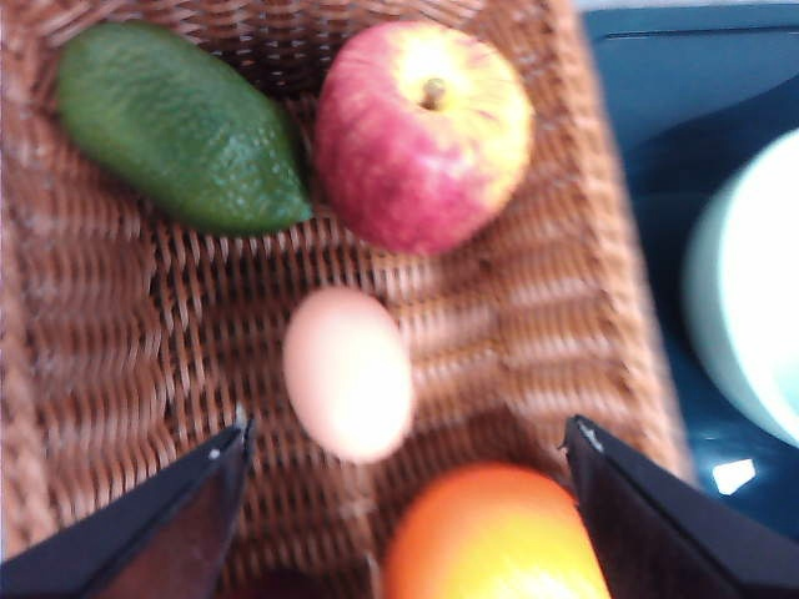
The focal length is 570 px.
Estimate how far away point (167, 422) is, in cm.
20.5
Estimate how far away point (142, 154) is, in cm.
16.6
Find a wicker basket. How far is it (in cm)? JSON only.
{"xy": [145, 323], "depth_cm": 20.0}
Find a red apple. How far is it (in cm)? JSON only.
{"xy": [426, 115], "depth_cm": 16.4}
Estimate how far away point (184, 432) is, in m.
0.204
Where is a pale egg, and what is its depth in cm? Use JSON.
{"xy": [345, 355], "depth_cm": 18.1}
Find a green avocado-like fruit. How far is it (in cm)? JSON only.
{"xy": [156, 109], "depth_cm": 16.3}
